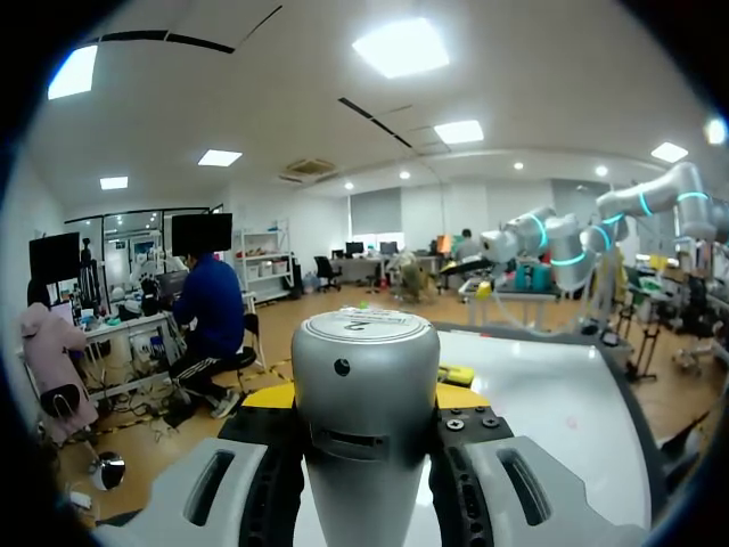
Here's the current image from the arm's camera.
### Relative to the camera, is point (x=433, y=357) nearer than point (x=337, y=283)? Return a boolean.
true

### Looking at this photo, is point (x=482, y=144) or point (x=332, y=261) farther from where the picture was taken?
point (x=332, y=261)

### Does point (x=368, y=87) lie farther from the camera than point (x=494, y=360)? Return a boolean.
true

